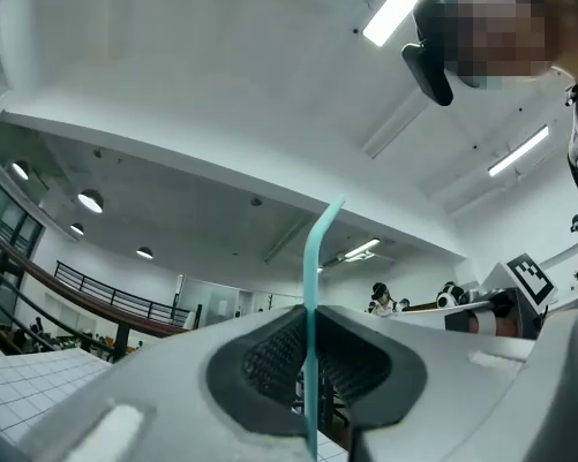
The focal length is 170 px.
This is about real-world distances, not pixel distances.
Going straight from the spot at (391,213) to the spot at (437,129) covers 1.60 m.
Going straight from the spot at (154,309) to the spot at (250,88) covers 6.80 m.
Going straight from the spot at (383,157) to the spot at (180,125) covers 2.79 m.
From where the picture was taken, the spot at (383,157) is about 2.44 m away.
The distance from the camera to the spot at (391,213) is 1.97 m.
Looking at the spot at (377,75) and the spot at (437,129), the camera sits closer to the spot at (377,75).
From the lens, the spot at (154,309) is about 4.95 m away.
